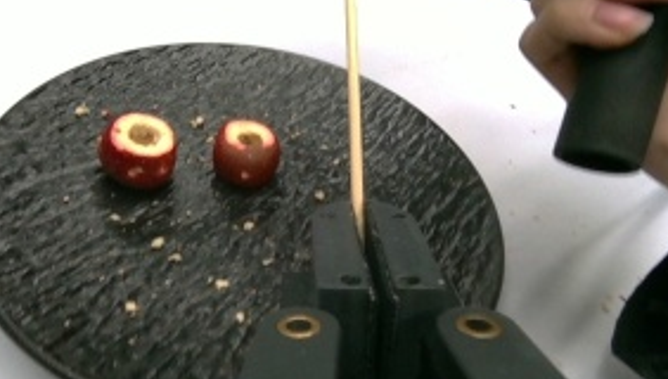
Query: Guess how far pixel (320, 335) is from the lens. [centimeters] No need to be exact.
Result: Around 7 cm.
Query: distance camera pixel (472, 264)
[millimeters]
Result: It's 204 mm away.
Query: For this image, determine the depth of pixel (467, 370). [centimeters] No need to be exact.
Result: Pixel (467, 370) sits about 6 cm away.
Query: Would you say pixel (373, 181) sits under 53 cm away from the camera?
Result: Yes
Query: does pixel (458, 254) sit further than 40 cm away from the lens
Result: No
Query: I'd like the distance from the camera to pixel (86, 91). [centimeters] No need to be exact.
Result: That's 23 cm.
